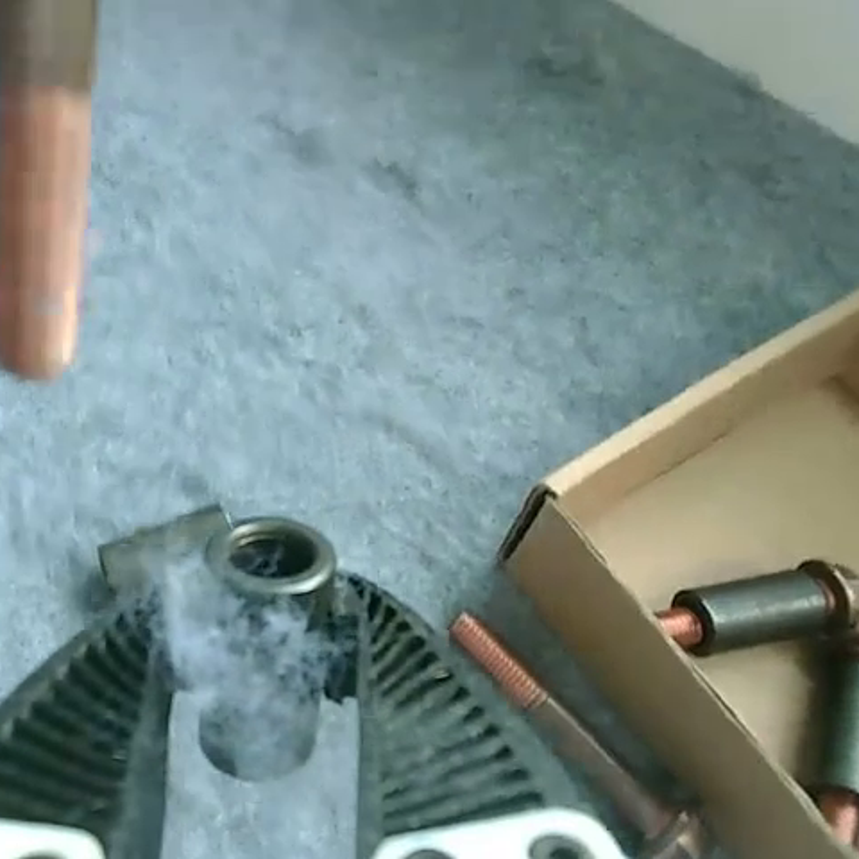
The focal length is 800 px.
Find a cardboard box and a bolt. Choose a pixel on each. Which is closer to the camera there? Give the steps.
Cardboard box: at (734, 482), depth ≈ 25.1 cm
Bolt: at (806, 600), depth ≈ 21.1 cm
Comparison: 21.1 < 25.1
Closer: bolt
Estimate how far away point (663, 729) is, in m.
0.192
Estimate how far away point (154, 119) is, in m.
0.325
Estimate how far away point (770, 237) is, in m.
0.326
